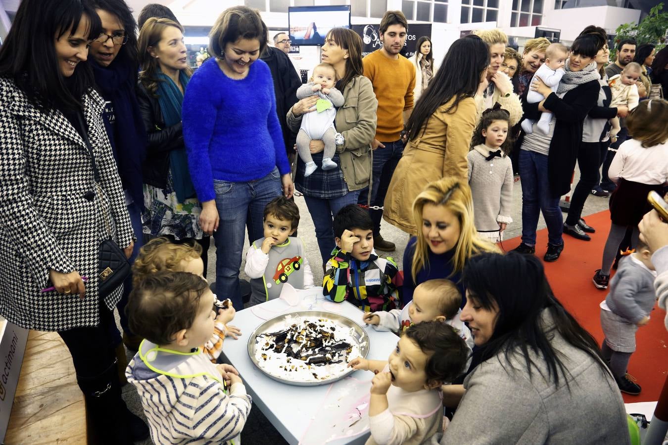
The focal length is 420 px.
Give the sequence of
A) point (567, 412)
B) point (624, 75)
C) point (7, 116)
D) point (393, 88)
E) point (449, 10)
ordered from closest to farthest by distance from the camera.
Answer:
point (567, 412), point (7, 116), point (393, 88), point (624, 75), point (449, 10)

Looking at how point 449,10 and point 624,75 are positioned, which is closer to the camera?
point 624,75

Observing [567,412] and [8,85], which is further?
[8,85]

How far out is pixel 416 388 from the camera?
48.4 inches

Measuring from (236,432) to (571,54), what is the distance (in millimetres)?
3431

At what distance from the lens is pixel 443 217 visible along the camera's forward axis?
5.80 ft

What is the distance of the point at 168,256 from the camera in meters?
1.71

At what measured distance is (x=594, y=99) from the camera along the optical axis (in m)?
3.21

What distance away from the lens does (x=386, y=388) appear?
3.97 feet

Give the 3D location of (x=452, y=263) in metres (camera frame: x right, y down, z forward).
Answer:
(0.51, 0.18, 1.82)

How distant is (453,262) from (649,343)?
5.79 feet

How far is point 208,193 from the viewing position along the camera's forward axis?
2.18 meters

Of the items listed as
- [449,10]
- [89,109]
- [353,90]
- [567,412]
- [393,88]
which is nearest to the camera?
[567,412]

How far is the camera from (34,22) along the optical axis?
130cm

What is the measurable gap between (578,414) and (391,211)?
1826 millimetres

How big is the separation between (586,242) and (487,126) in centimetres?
184

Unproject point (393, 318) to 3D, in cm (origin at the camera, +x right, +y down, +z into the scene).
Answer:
(24, 39, 173)

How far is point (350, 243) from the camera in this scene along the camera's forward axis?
2.08 m

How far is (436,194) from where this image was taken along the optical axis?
1.80 meters

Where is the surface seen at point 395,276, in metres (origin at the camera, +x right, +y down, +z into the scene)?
(0.32, 0.28, 2.18)

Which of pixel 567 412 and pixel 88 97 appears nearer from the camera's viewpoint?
pixel 567 412

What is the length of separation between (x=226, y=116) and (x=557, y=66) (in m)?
2.73

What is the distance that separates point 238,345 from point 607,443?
47.5 inches
